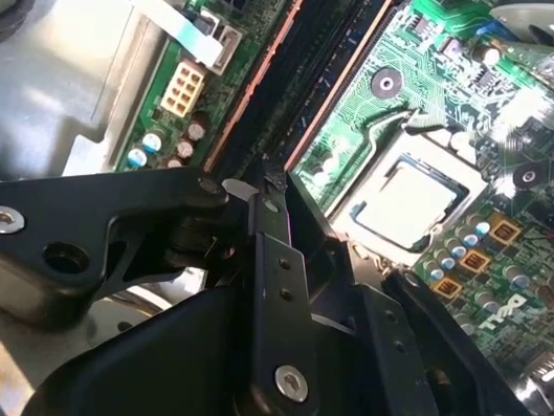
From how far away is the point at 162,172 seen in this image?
0.104 metres

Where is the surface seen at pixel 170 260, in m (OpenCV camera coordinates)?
(-0.027, 0.013, 0.104)

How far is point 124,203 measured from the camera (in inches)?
3.41

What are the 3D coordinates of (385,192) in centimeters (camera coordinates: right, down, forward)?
(4.7, -0.7, 18.0)

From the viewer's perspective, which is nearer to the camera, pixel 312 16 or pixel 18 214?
pixel 18 214

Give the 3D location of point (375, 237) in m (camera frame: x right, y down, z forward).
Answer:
(0.045, 0.013, 0.191)

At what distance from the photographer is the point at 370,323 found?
88mm

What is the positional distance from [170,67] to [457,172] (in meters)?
0.125

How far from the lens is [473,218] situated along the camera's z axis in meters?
0.187

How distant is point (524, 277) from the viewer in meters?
0.202

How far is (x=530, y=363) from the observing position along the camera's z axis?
0.757 ft

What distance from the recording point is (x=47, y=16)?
6.64 inches

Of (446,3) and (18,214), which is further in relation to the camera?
(446,3)

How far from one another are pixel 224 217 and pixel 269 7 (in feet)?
0.277

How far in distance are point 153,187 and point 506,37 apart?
125mm

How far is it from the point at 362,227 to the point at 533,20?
101 mm

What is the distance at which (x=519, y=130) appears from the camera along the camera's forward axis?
0.171 metres

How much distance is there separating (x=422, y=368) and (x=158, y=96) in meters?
0.138

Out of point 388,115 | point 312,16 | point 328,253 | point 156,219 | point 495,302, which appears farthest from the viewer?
point 495,302

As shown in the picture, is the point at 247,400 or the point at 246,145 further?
the point at 246,145

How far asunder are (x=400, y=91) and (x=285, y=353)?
0.127 meters

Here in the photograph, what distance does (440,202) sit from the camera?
18.2 centimetres

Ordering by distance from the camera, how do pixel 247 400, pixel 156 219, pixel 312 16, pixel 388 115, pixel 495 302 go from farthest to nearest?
1. pixel 495 302
2. pixel 388 115
3. pixel 312 16
4. pixel 156 219
5. pixel 247 400
